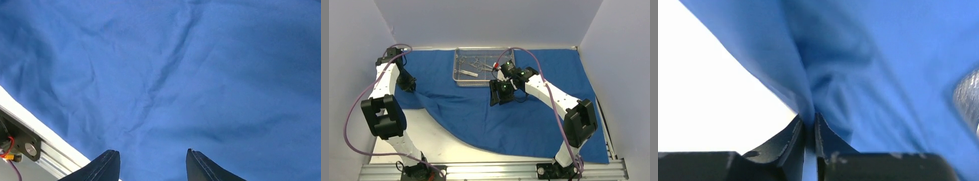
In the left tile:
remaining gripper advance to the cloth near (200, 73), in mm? The forward distance from the fingertips along the gripper's axis to the cloth near (200, 73) is 112mm.
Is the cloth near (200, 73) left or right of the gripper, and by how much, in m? In the left-right direction, the cloth near (200, 73) is displaced from the claw by 0.053m right.
